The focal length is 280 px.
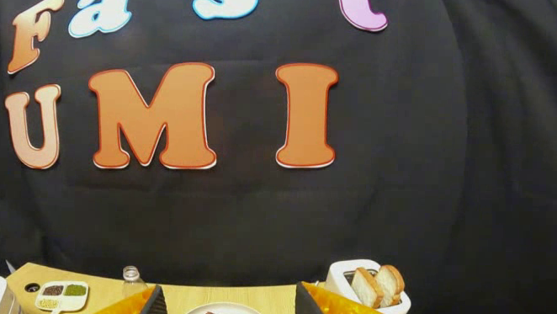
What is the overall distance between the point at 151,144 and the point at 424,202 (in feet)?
2.930

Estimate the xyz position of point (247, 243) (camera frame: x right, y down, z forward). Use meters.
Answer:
(-0.084, 0.291, 0.759)

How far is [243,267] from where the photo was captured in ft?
2.527

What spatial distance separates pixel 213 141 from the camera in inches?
27.47

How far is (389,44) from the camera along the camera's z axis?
74.0 cm

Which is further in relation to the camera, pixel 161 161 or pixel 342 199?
pixel 342 199

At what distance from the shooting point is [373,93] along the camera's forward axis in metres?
0.749

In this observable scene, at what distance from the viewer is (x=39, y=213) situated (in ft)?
2.168

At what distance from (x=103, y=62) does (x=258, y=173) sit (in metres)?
0.579

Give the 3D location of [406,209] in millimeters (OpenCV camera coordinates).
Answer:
(440, 187, 820)

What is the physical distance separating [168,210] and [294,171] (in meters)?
0.381

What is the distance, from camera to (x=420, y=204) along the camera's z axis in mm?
826

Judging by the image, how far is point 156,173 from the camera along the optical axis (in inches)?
27.12

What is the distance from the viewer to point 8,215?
664mm

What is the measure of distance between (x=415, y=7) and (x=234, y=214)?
1024 millimetres

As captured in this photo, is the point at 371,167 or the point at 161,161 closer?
the point at 161,161

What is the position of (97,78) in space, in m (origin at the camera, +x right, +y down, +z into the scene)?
(-0.498, -0.265, 0.608)

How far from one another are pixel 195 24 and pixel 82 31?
36.9 centimetres

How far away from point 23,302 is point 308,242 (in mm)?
911

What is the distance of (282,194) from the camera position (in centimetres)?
74.9
